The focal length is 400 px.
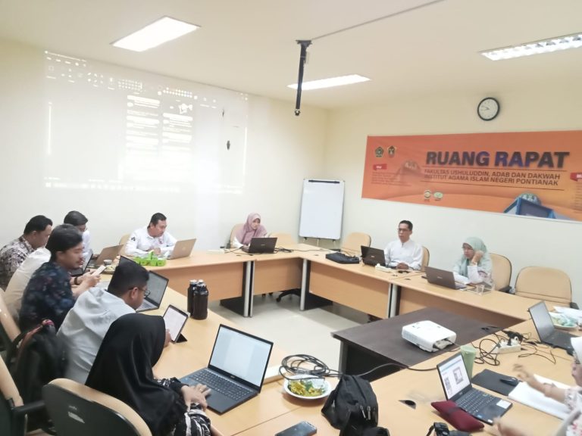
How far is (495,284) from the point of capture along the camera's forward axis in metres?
4.33

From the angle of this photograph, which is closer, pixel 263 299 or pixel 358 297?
pixel 358 297

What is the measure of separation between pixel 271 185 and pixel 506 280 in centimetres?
359

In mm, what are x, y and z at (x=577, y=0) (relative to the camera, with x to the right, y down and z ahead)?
(1732, -1316, 2393)

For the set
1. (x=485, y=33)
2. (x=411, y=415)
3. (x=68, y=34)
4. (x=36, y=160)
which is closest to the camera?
(x=411, y=415)

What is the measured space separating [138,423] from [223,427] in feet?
1.44

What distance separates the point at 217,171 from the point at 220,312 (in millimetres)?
2115

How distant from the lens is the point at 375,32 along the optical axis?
309 cm

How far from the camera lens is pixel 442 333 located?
2359mm

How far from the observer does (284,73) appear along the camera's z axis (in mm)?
4523

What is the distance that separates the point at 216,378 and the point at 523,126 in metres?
4.50

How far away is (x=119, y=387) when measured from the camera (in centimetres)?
126

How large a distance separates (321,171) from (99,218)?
12.1 feet

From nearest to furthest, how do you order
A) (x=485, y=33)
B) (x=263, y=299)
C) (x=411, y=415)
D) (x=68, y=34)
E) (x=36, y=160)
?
(x=411, y=415), (x=485, y=33), (x=68, y=34), (x=36, y=160), (x=263, y=299)

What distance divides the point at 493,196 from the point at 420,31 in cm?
264

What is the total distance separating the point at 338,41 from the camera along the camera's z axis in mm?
3336

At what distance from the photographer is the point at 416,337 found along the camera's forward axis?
91.6 inches

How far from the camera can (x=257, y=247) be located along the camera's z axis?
4781 millimetres

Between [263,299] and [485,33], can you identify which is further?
[263,299]

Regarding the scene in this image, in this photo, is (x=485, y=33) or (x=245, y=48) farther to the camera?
(x=245, y=48)

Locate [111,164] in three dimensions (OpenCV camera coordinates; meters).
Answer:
(-2.19, -0.65, 4.83)

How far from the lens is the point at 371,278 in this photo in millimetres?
4289

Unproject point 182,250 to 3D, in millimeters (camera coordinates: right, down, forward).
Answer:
(-1167, 354, 4254)
